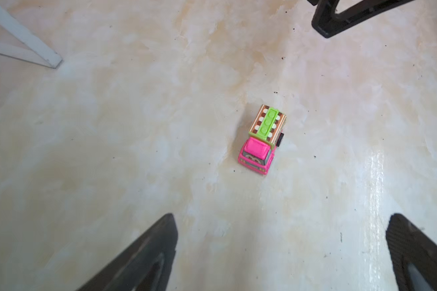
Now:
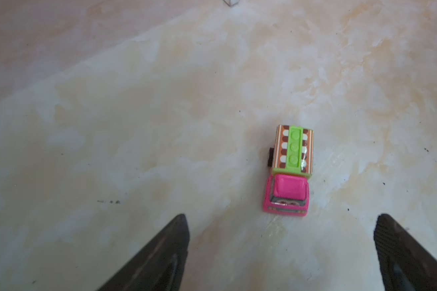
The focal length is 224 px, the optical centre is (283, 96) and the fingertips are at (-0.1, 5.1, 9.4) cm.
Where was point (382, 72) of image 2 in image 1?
[225, 51]
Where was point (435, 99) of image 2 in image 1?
[271, 50]
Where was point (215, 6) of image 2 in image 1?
[38, 76]
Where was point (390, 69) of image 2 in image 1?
[230, 46]
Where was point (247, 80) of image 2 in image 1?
[108, 128]
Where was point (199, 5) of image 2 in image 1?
[18, 85]
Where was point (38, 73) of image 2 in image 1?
out of view
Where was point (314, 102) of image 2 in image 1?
[178, 109]
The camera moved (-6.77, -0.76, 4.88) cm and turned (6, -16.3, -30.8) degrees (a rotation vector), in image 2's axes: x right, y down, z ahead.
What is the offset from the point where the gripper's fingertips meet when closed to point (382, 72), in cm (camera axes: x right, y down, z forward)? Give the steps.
Match in image 1: (225, 51)
Lens distortion: small
Without the rotation = (225, 51) rotated by (-6, 16.3, 30.8) degrees = (311, 69)
Disparity in x = 311 − 382 = -71 px
Pixels from centre = 311 − 283 = 28 px
Depth = (focal length × move right − pixels from centre × move ahead) ÷ disparity = (224 × (-6.77) − 28 × 4.88) ÷ (-71) = (-1516.48 − 136.64) ÷ (-71) = -1653.12 ÷ (-71) = 23.3 cm
Right of the camera = (x − centre x) × depth ÷ focal length = (382 − 283) × 23.3 ÷ 224 = 10.3 cm
Down from the camera = (y − centre y) × depth ÷ focal length = (72 − 96) × 23.3 ÷ 224 = -2.5 cm
Offset = (right, down, depth) − fingertips = (10.3, -2.5, 23.3) − (-0.1, 5.1, 9.4) = (10.4, -7.6, 13.9) cm
Would closing now pinch that exact spot? no
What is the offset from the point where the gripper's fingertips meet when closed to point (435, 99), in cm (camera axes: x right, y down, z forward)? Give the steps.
Match in image 1: (271, 50)
Lens distortion: small
Without the rotation = (271, 50) rotated by (-6, 16.3, 30.8) degrees = (352, 89)
Disparity in x = 352 − 435 = -83 px
Pixels from centre = 352 − 283 = 69 px
Depth = (focal length × move right − pixels from centre × move ahead) ÷ disparity = (224 × (-6.77) − 69 × 4.88) ÷ (-83) = (-1516.48 − 336.72) ÷ (-83) = -1853.2 ÷ (-83) = 22.3 cm
Right of the camera = (x − centre x) × depth ÷ focal length = (435 − 283) × 22.3 ÷ 224 = 15.1 cm
Down from the camera = (y − centre y) × depth ÷ focal length = (99 − 96) × 22.3 ÷ 224 = 0.3 cm
Offset = (right, down, depth) − fingertips = (15.1, 0.3, 22.3) − (-0.1, 5.1, 9.4) = (15.2, -4.8, 12.9) cm
Would closing now pinch that exact spot? no
